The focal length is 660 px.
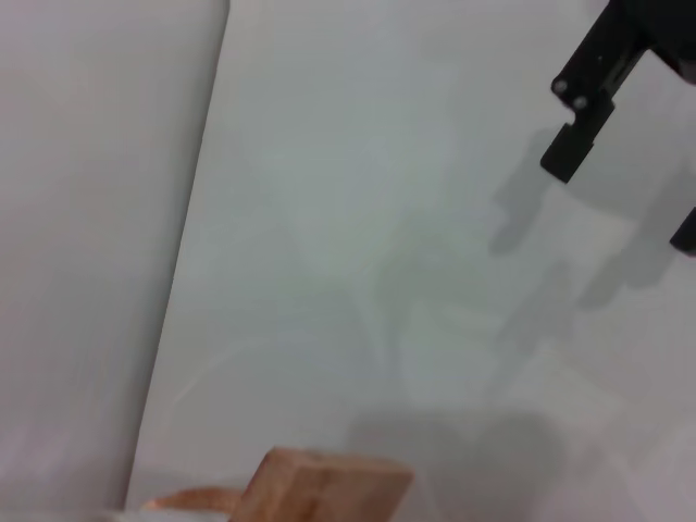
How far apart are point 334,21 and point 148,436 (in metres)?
0.28

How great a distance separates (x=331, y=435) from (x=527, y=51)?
0.771 ft

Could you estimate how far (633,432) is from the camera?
29.8 centimetres

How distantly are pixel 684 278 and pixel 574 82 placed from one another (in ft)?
0.43

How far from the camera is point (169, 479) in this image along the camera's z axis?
1.261ft

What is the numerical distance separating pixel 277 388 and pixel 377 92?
0.604 feet

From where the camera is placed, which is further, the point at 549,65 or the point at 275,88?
the point at 275,88

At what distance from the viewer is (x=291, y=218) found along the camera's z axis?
398mm

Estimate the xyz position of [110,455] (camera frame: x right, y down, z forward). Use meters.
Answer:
(-0.141, 0.117, 0.411)

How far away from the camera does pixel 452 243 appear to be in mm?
355

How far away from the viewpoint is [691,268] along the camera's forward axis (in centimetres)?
30.7

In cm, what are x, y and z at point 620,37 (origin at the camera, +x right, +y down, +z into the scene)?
(9.2, -7.5, 22.1)

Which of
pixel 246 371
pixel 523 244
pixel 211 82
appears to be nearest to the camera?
pixel 523 244

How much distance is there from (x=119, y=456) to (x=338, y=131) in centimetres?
24.2

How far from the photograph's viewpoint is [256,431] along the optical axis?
0.37 m

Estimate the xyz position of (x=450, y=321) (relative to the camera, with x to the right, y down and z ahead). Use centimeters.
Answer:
(5.7, 3.0, 34.4)

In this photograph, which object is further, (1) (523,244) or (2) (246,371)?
(2) (246,371)

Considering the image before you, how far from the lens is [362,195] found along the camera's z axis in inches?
15.11

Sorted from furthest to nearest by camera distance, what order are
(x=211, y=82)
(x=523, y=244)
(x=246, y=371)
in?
(x=211, y=82) > (x=246, y=371) > (x=523, y=244)

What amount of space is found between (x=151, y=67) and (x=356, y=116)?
0.13m

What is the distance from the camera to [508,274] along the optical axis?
339mm

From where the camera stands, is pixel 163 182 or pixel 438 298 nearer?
pixel 438 298

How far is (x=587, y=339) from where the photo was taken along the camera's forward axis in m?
0.32
